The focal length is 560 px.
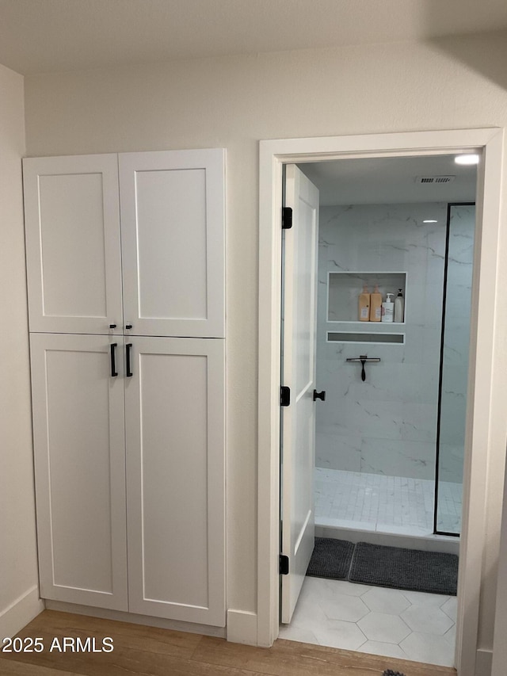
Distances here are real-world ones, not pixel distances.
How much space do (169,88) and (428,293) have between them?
275cm

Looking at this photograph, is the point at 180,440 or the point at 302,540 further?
the point at 302,540

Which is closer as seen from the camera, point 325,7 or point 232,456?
point 325,7

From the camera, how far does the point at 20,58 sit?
2258 mm

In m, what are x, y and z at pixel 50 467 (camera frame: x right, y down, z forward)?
(-0.95, 0.60, 2.62)

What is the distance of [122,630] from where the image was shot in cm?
256

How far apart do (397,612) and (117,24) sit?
2.80m

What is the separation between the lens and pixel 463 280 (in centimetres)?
375

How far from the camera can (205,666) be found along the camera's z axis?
91.9 inches

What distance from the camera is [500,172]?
203cm

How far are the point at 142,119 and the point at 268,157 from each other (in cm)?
57

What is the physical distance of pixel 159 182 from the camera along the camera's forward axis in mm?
2342

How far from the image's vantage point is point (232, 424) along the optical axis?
94.6 inches

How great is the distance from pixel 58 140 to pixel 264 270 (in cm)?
109

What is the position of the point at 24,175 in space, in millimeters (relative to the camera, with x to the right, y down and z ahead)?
(-1014, -718, 2492)

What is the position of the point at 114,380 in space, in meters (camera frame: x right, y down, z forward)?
(-0.61, 0.19, 2.49)

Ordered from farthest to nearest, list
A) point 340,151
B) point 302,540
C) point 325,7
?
point 302,540 > point 340,151 > point 325,7

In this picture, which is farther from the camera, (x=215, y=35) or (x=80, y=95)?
(x=80, y=95)

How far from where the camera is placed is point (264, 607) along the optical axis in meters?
2.43

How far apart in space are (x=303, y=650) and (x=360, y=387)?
2.44 metres

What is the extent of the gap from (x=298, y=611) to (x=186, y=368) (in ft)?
4.39

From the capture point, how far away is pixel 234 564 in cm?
246

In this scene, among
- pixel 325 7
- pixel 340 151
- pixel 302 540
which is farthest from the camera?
pixel 302 540
